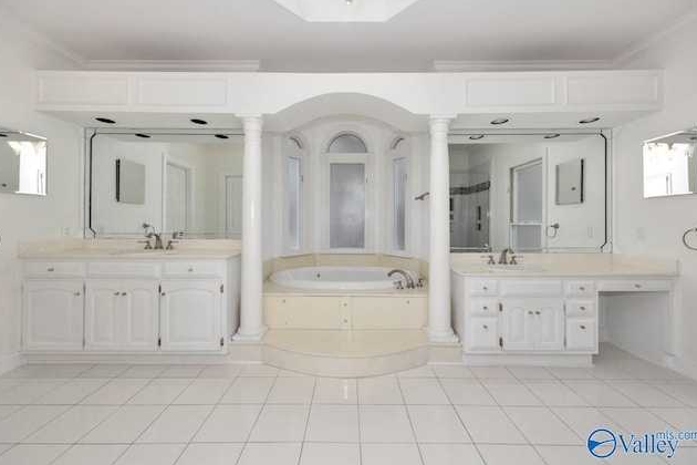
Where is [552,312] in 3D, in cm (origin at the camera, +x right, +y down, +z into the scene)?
(159, 63, 272)

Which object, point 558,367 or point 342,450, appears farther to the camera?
point 558,367

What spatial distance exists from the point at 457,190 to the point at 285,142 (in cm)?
205

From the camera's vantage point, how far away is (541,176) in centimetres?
336

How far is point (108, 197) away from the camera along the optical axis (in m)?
3.36

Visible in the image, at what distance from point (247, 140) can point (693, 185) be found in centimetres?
335

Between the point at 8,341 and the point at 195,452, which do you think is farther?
the point at 8,341

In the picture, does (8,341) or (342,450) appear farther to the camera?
(8,341)

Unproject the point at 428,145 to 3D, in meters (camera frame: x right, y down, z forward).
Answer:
(0.87, -0.94, 3.80)

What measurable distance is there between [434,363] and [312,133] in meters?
3.04

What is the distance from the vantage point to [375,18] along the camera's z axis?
260cm

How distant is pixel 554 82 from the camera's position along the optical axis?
8.98ft

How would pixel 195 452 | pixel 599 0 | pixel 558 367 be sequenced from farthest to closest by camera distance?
pixel 558 367, pixel 599 0, pixel 195 452

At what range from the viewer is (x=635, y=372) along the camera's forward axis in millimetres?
2693

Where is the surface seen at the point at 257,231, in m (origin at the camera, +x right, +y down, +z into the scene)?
(-0.76, 0.00, 2.89)

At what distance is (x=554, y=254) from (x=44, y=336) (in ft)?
14.5

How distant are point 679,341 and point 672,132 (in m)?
1.61

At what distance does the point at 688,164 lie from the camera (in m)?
2.54

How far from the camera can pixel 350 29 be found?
2708 mm

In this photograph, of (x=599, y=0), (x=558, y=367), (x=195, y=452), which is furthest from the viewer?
(x=558, y=367)

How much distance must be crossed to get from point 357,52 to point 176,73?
1.50 meters

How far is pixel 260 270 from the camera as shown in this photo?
2.95 metres

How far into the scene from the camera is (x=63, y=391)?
237cm
